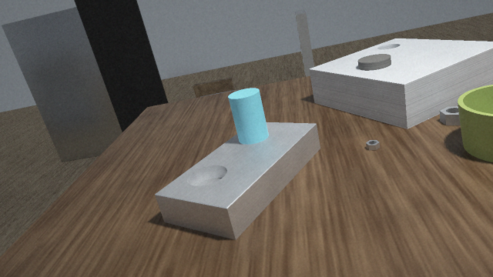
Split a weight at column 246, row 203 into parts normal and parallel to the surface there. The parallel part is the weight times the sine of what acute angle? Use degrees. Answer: around 90°
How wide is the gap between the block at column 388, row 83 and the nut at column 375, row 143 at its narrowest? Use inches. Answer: around 1.5 in
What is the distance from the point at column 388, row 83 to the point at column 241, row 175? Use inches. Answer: around 6.5 in
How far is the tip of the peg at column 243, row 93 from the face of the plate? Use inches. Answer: around 1.6 in
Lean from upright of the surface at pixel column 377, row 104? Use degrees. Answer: around 0°
